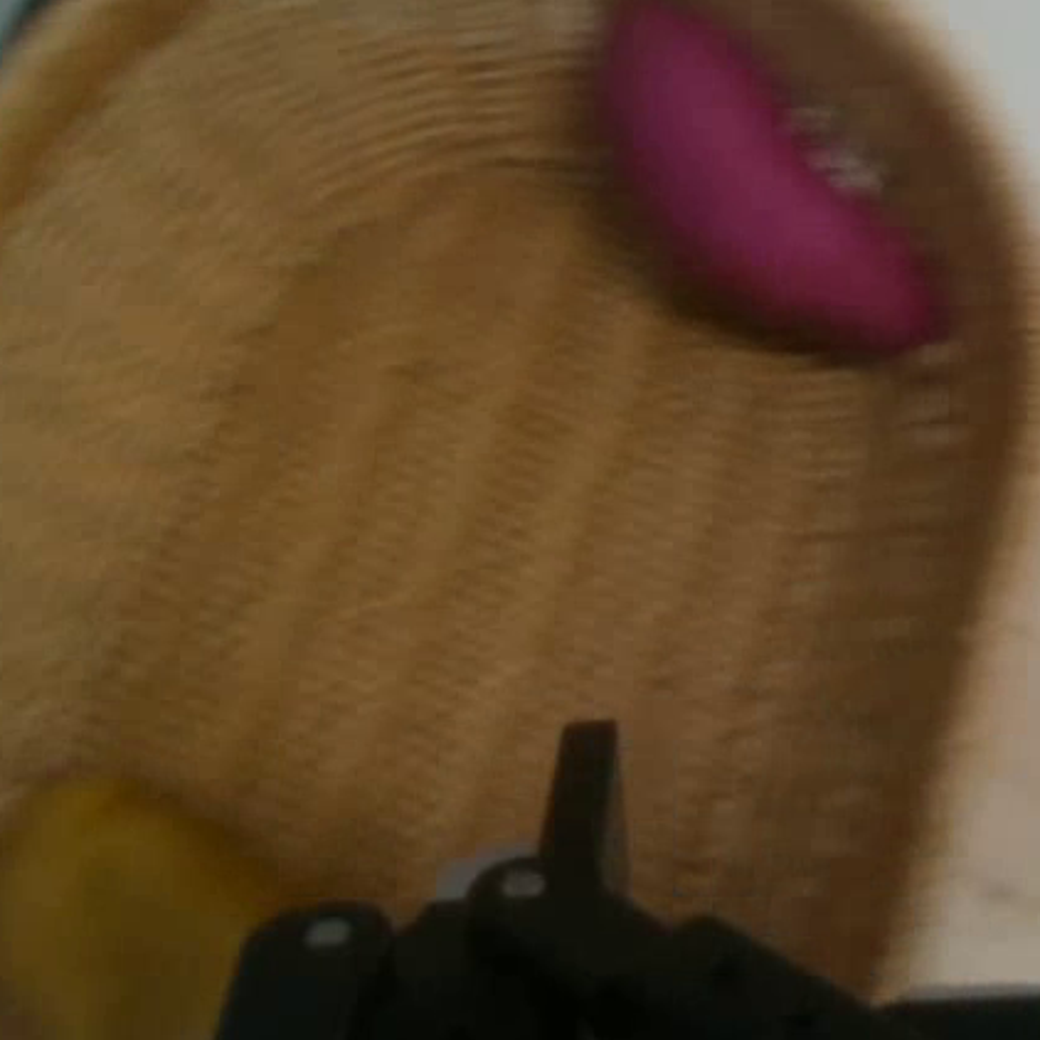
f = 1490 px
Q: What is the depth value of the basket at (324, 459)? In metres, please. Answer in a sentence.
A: The basket at (324, 459) has a depth from the camera of 0.386 m.
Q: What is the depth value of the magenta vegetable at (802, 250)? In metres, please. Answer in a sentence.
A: The magenta vegetable at (802, 250) has a depth from the camera of 0.360 m.
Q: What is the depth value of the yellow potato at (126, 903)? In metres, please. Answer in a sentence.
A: The yellow potato at (126, 903) has a depth from the camera of 0.311 m.
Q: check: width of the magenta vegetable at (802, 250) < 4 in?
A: Yes
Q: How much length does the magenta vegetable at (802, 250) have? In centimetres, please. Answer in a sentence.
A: The true length of the magenta vegetable at (802, 250), not its pixel size, is 10.5 cm.
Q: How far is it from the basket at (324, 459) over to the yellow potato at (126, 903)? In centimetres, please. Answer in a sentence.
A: The actual distance between the basket at (324, 459) and the yellow potato at (126, 903) is close to 12.2 cm.
